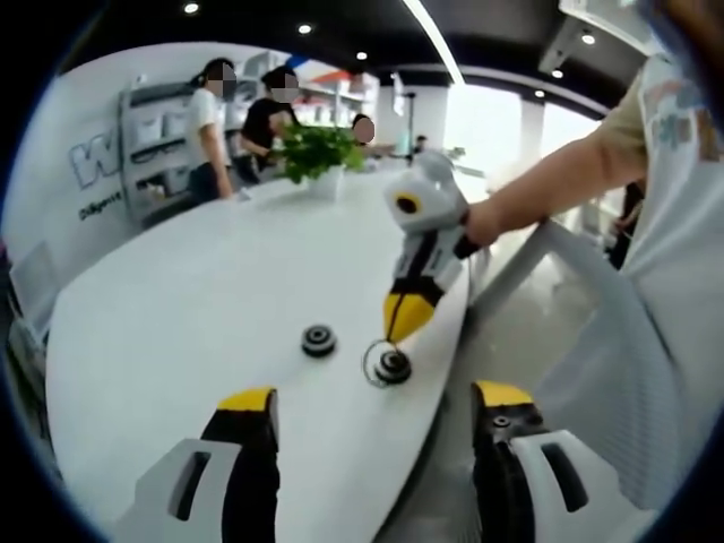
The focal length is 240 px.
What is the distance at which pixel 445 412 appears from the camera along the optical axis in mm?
229

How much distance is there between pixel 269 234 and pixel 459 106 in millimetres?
5008

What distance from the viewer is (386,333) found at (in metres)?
0.22

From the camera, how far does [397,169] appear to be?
5.514 feet

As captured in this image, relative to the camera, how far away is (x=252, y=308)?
0.35m

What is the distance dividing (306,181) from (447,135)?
4206 millimetres

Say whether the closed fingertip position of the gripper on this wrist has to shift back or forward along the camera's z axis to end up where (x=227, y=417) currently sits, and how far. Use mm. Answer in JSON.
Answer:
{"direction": "back", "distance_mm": 45}

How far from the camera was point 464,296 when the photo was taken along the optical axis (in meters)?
0.39

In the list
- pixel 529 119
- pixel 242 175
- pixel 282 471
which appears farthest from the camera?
pixel 529 119

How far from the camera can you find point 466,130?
3.89 metres

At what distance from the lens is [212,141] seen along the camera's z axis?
88.8 centimetres

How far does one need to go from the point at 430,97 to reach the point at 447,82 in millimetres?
546

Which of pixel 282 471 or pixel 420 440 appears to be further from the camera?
pixel 420 440

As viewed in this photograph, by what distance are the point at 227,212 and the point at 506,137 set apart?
4975mm

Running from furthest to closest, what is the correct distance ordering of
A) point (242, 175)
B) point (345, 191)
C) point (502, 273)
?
1. point (242, 175)
2. point (345, 191)
3. point (502, 273)

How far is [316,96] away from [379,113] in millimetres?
2022

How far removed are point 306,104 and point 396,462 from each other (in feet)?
11.62

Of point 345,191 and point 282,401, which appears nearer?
point 282,401

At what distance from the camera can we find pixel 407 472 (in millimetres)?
165

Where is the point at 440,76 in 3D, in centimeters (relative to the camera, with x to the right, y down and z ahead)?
(145.5, -416.7, 350.3)

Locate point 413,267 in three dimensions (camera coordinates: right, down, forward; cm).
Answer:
(4.5, -1.1, 24.9)

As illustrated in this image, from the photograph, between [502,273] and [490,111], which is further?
[490,111]

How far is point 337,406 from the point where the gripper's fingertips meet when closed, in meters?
0.14

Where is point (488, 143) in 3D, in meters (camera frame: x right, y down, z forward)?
(2.342, -2.682, 3.815)

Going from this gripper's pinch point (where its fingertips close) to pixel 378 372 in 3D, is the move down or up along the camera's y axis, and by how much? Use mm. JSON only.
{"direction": "down", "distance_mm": 45}

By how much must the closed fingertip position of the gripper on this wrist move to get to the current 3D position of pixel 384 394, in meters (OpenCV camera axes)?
(0.012, 0.067, 0.124)

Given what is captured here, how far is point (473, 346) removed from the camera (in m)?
0.31
